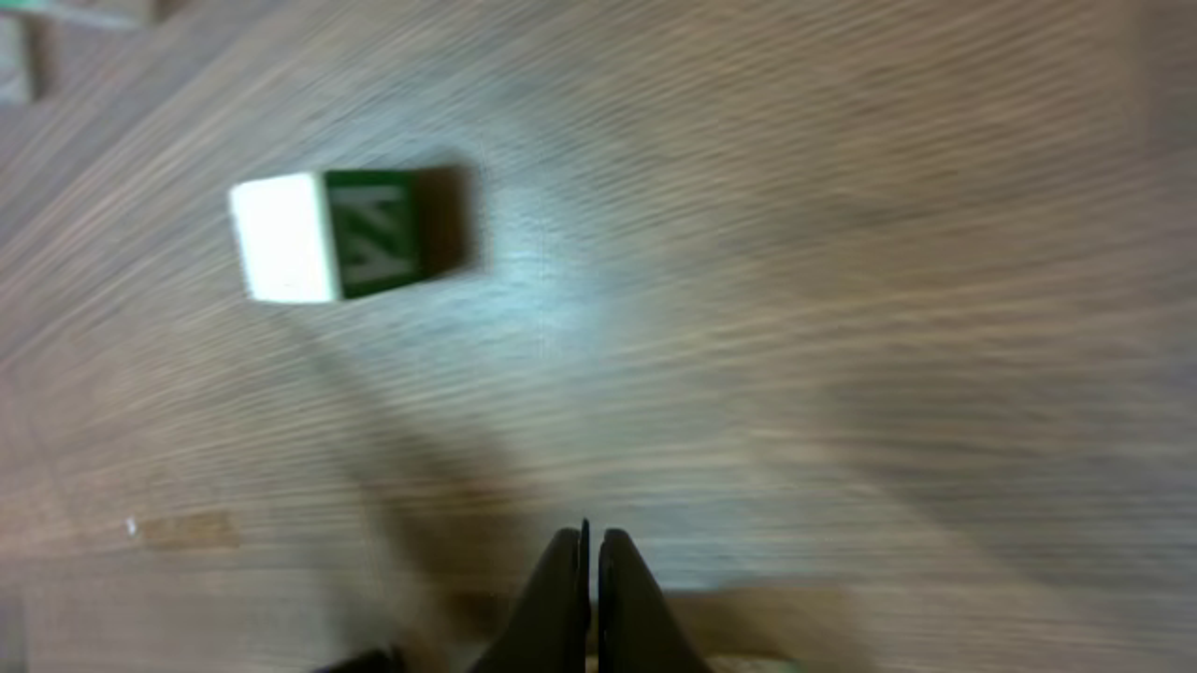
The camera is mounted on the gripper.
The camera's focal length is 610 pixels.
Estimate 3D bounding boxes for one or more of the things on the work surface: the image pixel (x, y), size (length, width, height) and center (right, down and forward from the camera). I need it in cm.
green and white cube: [348, 234], [3.2, 2.9, 3.0], [-6.6, -2.6, 15.3] cm

